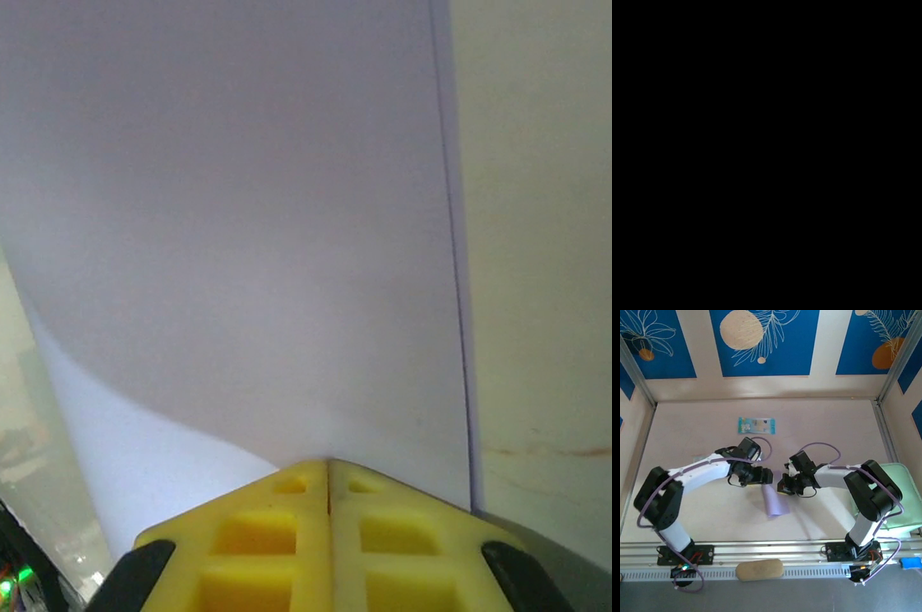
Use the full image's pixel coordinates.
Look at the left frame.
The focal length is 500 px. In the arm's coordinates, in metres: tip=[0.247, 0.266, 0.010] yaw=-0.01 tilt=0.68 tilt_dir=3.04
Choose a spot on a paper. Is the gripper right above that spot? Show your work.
Paper: at (238, 229)
Where the gripper would land: (332, 483)
Error right in the image ≈ -0.019 m
Error up in the image ≈ 0.046 m
Image right, in the arm's axes = (cos(yaw), sin(yaw)) = (cos(-0.01), sin(-0.01)) = (1.000, -0.010)
Image up, in the arm's axes = (-sin(yaw), cos(yaw)) = (0.010, 1.000)
Move = error right × image right + error up × image up = -0.019 × (1.000, -0.010) + 0.046 × (0.010, 1.000) = (-0.019, 0.046) m
New position = tip + move = (0.247, 0.266) + (-0.019, 0.046) = (0.228, 0.312) m
Length of the move = √((-0.019)² + 0.046²) = 0.050 m
Lined up (within 0.02 m)? 0.050 ≥ 0.02, so no
